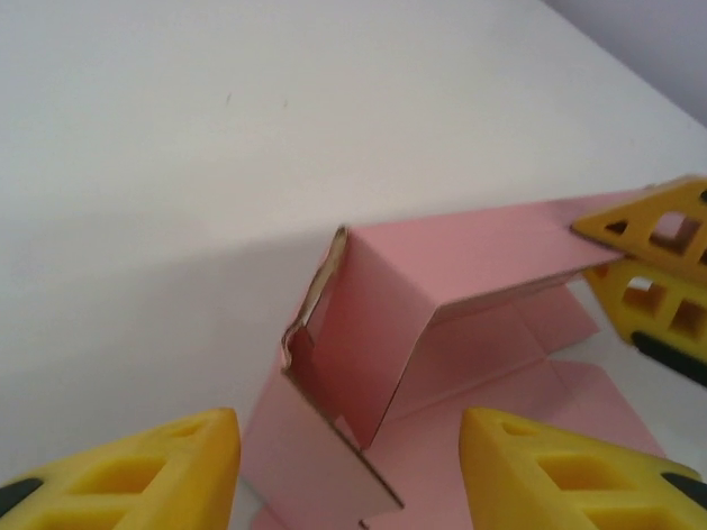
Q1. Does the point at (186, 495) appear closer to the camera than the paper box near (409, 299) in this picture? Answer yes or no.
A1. Yes.

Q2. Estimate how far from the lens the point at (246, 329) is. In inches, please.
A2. 8.0 in.

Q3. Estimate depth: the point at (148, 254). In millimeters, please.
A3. 210 mm.

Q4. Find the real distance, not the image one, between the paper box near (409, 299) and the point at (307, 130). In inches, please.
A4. 9.2 in.

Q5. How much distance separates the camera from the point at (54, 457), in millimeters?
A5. 151 mm.

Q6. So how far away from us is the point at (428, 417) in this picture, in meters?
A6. 0.204 m.

